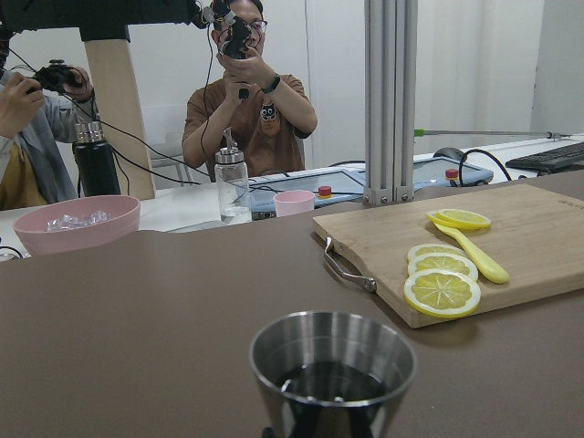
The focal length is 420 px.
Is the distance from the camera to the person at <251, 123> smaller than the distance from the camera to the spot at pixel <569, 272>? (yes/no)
No
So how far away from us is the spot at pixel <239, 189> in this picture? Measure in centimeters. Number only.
78.9
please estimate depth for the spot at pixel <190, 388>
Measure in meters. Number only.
0.286
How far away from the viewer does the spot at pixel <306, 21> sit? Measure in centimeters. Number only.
239.4
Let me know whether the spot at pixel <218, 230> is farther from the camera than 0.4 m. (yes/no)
Yes
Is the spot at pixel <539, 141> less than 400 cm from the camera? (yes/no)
Yes
